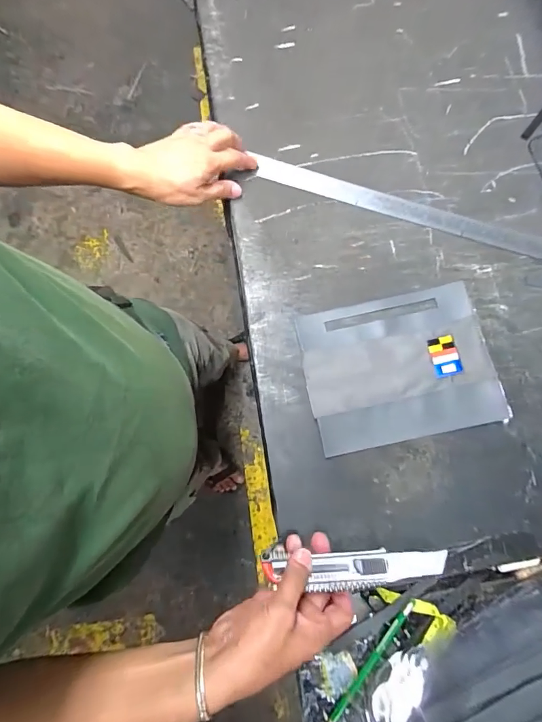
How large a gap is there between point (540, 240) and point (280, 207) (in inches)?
13.70

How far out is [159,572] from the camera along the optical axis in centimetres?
117.4

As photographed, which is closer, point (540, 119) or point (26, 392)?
point (26, 392)

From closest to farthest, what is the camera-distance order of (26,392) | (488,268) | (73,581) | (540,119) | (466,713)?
(26,392)
(73,581)
(466,713)
(488,268)
(540,119)

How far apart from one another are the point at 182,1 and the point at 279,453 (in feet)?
7.057

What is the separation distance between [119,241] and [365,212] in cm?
122.1

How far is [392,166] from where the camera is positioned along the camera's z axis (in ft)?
1.816

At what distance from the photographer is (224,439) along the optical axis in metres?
1.247

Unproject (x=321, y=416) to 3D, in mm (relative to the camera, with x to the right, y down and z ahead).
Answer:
(60, 66, 470)

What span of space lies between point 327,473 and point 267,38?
2.106 ft

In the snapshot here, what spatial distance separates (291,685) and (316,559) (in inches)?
45.85

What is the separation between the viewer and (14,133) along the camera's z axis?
36.4 cm

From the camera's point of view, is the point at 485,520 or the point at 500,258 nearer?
the point at 485,520

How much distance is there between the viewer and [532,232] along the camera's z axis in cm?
52.5

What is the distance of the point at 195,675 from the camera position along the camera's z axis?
31.8 centimetres

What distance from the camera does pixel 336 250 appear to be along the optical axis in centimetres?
52.1

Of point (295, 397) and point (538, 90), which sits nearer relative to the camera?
point (295, 397)

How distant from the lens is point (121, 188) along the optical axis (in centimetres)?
44.3

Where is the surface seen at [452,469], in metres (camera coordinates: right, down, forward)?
(0.212, 0.128, 0.463)

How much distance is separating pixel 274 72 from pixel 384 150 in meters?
0.206

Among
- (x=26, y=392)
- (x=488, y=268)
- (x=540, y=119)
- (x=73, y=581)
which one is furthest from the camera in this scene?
(x=540, y=119)

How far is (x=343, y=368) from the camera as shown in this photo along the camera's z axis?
48.4cm

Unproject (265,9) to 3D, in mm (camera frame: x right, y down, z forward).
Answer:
(-8, -548, 614)
